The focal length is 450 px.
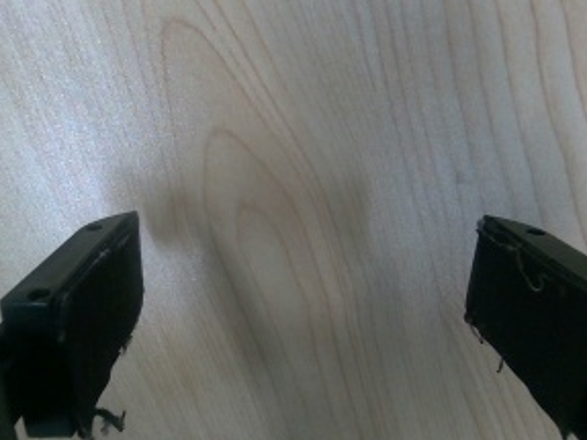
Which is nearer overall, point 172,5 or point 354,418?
point 172,5

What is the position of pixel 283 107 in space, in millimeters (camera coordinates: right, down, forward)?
(-3, -30, 120)

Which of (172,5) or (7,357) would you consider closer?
(7,357)

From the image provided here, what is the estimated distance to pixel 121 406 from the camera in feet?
0.428

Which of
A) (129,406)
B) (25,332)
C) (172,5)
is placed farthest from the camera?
(129,406)

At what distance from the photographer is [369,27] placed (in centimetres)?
11.9

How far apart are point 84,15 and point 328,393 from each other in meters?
0.128

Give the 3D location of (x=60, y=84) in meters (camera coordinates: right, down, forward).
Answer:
(-0.060, -0.035, 0.109)

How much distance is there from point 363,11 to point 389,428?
0.127m

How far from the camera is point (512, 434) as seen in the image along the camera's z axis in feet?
0.513

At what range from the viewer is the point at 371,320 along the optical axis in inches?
5.42

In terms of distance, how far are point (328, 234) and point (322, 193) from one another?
12mm

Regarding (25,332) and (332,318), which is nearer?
(25,332)

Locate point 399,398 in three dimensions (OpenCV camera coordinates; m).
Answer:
(0.034, 0.057, 0.145)

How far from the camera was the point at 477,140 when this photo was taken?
13.1 centimetres

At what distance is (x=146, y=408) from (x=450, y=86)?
0.423 feet

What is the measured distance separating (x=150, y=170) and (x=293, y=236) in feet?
0.143

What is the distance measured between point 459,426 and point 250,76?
13.1 centimetres

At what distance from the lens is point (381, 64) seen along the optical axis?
12.1 cm

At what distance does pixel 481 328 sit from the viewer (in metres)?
0.098

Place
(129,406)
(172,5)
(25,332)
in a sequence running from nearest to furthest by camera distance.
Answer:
(25,332), (172,5), (129,406)

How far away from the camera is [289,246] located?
128 millimetres

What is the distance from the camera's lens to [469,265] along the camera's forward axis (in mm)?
139
